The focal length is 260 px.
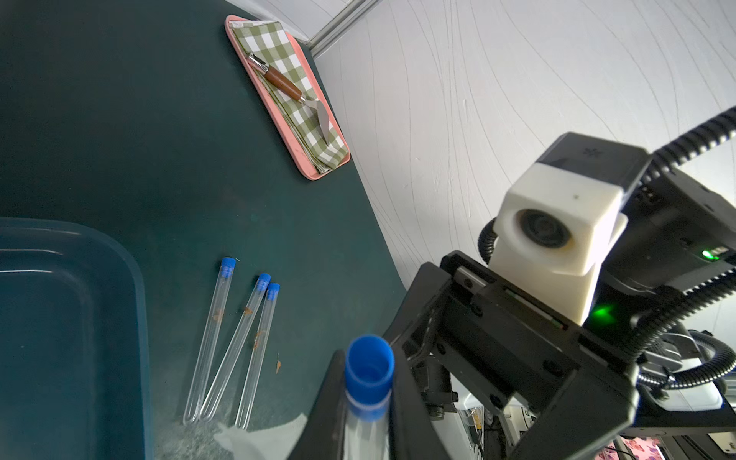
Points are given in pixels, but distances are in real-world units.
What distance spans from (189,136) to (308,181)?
21.2cm

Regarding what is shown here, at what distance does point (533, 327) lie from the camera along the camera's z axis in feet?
0.411

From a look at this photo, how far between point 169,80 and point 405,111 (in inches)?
19.53

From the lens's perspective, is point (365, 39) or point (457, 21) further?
point (365, 39)

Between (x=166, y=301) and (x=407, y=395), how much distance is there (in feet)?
0.945

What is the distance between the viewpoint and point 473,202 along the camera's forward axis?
64.4 centimetres

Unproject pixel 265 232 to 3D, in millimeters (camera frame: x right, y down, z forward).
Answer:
(-148, 15, 390)

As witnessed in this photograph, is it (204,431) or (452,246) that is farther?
(452,246)

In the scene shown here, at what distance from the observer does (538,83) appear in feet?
1.761

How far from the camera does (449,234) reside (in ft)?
2.254

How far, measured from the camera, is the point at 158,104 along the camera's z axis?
0.314m

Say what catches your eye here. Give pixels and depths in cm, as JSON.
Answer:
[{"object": "blue cap", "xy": [369, 364], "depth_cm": 7.5}]

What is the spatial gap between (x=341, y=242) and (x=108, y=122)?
37.9 centimetres

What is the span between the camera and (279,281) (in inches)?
15.15

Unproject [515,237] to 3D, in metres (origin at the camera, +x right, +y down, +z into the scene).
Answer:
(0.061, 0.006, 0.105)

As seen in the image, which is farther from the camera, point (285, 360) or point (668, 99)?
point (668, 99)

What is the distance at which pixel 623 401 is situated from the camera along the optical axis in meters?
0.098

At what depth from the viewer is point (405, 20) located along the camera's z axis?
2.033 feet
